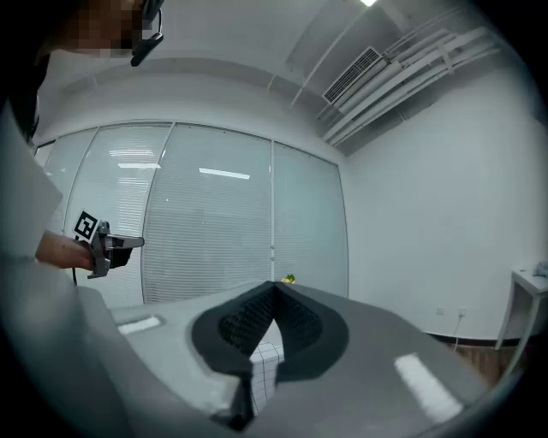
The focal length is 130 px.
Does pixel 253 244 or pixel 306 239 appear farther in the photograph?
pixel 306 239

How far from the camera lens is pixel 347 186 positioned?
179.1 cm

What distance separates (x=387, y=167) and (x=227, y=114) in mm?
2085

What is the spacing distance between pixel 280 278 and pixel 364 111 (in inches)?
90.76

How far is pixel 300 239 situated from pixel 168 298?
4.273 ft

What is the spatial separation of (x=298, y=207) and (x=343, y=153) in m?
1.511

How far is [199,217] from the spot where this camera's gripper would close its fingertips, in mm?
1046

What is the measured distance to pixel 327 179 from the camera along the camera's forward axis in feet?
5.427

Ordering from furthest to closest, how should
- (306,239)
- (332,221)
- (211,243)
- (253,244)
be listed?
1. (332,221)
2. (306,239)
3. (253,244)
4. (211,243)

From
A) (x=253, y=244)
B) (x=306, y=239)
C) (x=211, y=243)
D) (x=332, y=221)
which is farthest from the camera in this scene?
(x=332, y=221)

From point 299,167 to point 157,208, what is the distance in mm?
1489

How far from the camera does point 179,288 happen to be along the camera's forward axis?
796mm

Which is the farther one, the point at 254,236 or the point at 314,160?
the point at 314,160

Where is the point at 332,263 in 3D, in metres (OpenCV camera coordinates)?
(0.697, 0.532, 1.437)

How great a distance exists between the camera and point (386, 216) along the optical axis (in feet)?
4.220

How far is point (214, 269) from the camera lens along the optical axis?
0.941 meters

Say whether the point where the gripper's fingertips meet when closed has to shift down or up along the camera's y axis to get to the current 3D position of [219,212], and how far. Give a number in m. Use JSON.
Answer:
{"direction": "up", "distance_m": 0.106}

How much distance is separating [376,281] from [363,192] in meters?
1.202

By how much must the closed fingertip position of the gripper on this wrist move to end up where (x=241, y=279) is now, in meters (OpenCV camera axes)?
(-0.270, 0.457, 0.908)

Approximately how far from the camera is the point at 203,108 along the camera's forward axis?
3.547 ft

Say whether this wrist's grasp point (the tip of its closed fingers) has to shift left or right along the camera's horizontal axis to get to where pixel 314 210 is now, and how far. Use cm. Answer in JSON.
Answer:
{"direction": "right", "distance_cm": 46.8}

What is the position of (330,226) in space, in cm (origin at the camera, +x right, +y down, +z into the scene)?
(67.9, 9.1, 151.4)

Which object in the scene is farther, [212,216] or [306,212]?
[306,212]

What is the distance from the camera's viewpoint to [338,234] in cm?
155.5

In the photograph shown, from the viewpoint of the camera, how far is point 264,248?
3.755 ft

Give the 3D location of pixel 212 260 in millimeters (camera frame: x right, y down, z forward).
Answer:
(-494, 332, 948)

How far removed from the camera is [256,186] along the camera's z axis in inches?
47.79
